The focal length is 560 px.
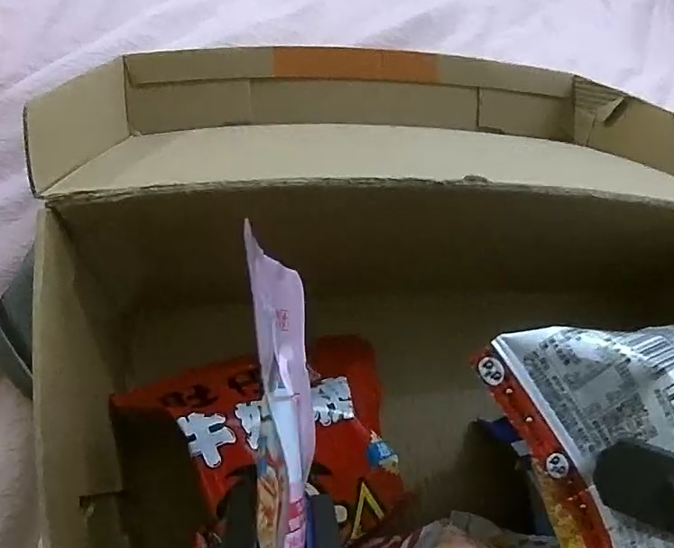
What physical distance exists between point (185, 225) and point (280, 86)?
17.3 centimetres

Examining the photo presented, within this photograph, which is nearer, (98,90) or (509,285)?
(98,90)

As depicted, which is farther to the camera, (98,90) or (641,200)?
(98,90)

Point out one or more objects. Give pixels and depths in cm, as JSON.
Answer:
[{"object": "pink duvet", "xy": [185, 15], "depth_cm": 47.7}, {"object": "thin pink snack packet", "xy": [280, 367], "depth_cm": 10.8}, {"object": "red snack bag", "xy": [347, 440], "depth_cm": 18.3}, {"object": "open cardboard box", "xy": [401, 259], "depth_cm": 21.1}]

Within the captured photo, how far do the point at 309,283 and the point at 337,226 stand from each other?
2.00 inches

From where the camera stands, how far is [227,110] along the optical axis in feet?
1.00

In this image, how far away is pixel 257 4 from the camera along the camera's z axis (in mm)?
540

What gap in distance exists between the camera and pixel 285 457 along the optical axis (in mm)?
100

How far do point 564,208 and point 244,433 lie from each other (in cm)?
13.1

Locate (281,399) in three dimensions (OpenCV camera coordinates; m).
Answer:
(-0.011, 0.024, 0.106)

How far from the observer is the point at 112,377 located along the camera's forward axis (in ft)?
0.62

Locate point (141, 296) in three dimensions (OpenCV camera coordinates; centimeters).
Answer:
(-7.7, 0.8, 21.0)

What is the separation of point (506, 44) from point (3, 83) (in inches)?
18.32

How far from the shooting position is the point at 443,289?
0.823ft

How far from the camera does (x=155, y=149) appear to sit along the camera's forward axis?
0.22 m

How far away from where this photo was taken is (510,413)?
0.14 m

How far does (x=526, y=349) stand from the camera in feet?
0.45

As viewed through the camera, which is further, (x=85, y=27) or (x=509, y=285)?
(x=85, y=27)
